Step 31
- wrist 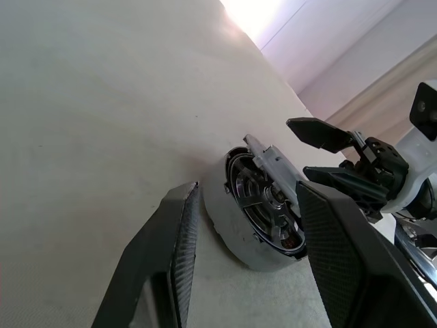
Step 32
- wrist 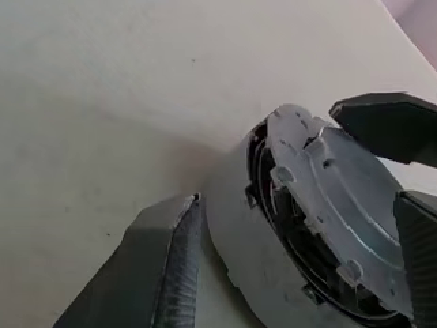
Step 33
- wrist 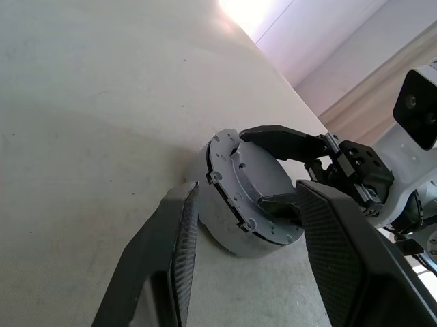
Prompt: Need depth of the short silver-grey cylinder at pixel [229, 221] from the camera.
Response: Approximately 16.9 centimeters

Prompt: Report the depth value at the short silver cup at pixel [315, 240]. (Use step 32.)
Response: Approximately 16.6 centimeters

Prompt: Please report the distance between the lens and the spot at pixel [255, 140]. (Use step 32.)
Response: Approximately 19.6 centimeters

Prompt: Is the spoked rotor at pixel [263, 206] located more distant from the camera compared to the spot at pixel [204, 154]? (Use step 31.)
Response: No

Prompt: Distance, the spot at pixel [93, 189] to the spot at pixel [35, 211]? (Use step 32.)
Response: Approximately 2.3 centimeters

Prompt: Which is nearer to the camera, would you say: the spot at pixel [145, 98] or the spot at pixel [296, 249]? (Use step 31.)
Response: The spot at pixel [296, 249]

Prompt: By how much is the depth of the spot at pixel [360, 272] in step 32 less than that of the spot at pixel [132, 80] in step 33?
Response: 7.7 centimeters

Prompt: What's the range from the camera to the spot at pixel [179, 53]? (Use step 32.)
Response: Approximately 25.8 centimeters

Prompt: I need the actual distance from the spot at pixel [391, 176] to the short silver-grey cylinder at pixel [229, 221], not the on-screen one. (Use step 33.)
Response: Approximately 11.8 centimeters

